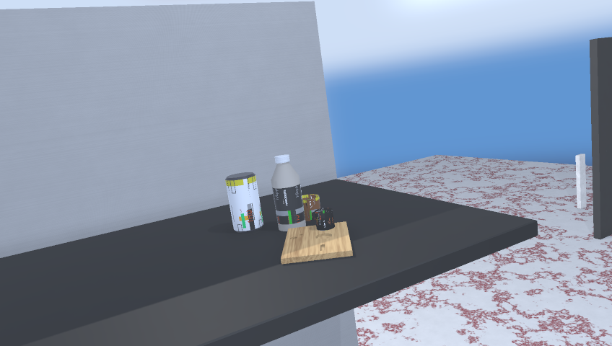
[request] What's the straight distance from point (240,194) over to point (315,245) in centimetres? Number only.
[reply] 22.9
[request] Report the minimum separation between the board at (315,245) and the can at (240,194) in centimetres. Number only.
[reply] 8.5
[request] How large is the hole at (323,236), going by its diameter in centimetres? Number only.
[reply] 3.1
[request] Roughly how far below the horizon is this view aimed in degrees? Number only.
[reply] 10
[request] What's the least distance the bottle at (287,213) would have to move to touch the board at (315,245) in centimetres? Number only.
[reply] 1.1
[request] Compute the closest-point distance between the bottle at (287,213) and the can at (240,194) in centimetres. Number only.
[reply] 4.1
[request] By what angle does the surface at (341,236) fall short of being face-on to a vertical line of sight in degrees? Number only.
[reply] 0
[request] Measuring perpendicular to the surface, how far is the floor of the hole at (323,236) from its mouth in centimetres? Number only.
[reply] 0.5
